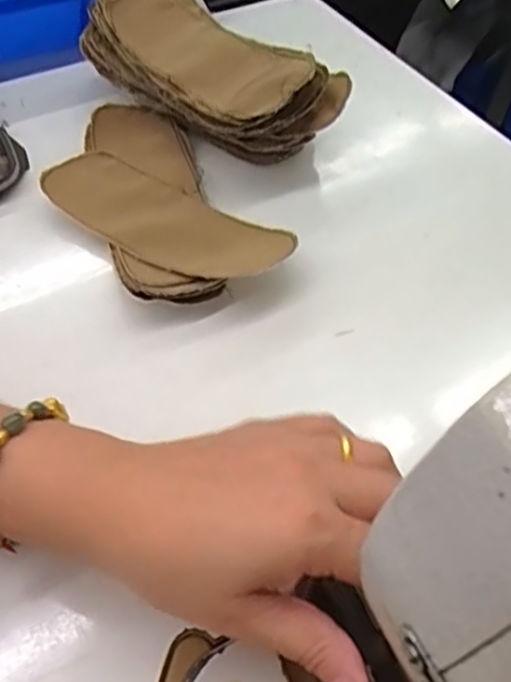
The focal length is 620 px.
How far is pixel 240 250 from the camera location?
0.407m

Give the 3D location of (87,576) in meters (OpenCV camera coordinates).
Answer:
(-0.080, 0.112, 0.289)

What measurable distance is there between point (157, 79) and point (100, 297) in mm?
185

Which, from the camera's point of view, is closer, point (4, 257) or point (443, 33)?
point (4, 257)

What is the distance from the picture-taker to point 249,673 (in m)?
0.266

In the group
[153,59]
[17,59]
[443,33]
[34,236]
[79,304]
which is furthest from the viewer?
[443,33]

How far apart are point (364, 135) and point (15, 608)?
46.5 centimetres

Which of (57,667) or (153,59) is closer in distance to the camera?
(57,667)

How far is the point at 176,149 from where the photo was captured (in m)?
0.484

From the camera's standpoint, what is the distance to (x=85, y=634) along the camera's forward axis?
276 millimetres

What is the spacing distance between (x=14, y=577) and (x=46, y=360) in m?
0.130

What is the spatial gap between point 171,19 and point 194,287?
24.8 cm

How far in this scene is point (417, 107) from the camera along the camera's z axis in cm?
55.1

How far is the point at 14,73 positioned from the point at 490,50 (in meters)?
1.012

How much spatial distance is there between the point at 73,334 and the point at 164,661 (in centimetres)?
19.3

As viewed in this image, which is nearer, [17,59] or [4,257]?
[4,257]

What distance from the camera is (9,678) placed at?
0.859 feet

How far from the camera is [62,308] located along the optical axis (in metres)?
0.382

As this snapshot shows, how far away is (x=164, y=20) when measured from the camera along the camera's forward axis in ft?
1.605

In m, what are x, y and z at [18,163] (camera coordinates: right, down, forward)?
(-0.173, -0.130, 0.449)

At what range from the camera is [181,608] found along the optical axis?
234mm

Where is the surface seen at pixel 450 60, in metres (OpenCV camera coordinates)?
(0.380, -0.551, 1.244)

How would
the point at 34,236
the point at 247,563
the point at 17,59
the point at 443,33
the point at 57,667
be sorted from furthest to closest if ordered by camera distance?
the point at 443,33 → the point at 17,59 → the point at 34,236 → the point at 57,667 → the point at 247,563
